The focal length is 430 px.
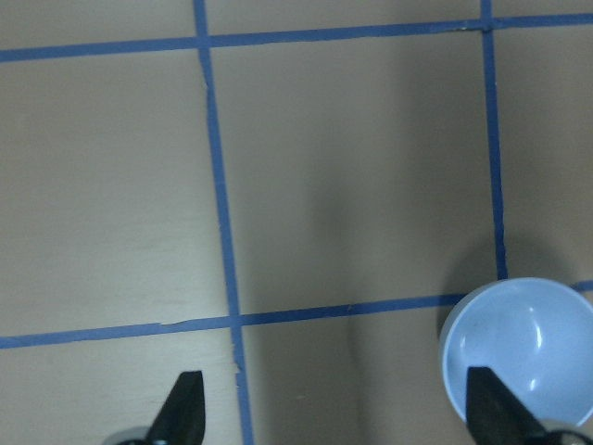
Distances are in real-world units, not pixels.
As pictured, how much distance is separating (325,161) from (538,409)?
0.979 feet

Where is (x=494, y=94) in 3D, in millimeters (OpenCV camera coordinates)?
(164, -110, 374)

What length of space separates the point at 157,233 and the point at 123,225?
1.15 inches

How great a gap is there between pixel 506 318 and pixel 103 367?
1.183 ft

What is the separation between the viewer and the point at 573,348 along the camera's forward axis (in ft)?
1.293

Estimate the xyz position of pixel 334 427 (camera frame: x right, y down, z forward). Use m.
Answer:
(0.028, 0.188, 0.393)

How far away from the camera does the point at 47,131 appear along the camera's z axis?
0.358 m

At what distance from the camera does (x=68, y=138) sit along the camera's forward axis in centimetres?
35.9

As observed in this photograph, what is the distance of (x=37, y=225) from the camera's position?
1.197 ft

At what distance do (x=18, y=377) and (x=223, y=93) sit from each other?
302 mm

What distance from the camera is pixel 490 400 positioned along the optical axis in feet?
0.396

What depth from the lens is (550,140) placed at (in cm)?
38.0

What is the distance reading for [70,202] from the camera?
0.364 metres

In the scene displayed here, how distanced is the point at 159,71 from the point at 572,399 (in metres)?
0.462

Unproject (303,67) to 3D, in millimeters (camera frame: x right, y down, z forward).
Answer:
(-1, -129, 363)

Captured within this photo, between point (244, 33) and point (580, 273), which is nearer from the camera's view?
point (244, 33)

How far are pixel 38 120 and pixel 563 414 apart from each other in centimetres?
52.4

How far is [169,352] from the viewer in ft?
1.243

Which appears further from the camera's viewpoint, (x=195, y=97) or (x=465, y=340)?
(x=465, y=340)

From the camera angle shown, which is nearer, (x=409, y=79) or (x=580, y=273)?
(x=409, y=79)

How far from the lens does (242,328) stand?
382mm
